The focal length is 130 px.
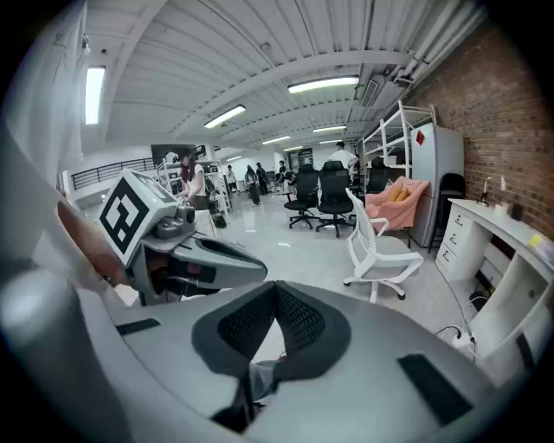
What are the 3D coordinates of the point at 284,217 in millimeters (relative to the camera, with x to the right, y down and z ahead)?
(166, -2, 3037)

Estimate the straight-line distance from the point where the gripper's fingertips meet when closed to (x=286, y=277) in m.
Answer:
1.339

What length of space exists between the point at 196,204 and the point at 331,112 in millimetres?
4801

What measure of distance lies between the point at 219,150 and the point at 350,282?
6.288 meters

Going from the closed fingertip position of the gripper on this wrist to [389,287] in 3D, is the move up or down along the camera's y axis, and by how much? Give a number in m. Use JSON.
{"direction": "down", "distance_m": 0.569}

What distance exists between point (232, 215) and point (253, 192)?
54.88 inches

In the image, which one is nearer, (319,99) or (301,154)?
(319,99)

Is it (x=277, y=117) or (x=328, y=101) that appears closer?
(x=328, y=101)

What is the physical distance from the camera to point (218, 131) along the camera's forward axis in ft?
12.374

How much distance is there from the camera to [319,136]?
5.092 m

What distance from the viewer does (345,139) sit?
5.233m

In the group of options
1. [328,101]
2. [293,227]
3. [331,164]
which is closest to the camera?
[331,164]

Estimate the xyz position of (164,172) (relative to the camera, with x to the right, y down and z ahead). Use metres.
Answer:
(-2.854, -1.147, 2.631)

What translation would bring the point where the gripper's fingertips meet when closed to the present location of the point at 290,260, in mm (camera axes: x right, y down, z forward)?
(171, 473, 1471)

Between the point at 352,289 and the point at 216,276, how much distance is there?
1.297 metres

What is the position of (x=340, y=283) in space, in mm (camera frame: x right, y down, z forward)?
(605, 628, 1103)

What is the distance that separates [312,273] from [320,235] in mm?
841

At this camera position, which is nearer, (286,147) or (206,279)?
(206,279)

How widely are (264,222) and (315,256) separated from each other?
62.33 inches

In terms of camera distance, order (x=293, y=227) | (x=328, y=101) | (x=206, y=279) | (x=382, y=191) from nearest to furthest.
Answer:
(x=206, y=279) < (x=382, y=191) < (x=293, y=227) < (x=328, y=101)

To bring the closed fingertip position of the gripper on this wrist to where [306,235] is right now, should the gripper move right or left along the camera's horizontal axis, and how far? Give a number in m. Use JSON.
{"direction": "right", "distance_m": 0.486}

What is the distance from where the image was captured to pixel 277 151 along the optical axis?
5267 mm

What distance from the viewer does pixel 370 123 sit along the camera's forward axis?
395.6cm

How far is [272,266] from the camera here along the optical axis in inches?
59.64

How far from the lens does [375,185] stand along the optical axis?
1.972 m

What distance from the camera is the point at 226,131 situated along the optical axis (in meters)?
3.997

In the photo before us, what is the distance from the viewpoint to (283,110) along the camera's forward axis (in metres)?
3.252
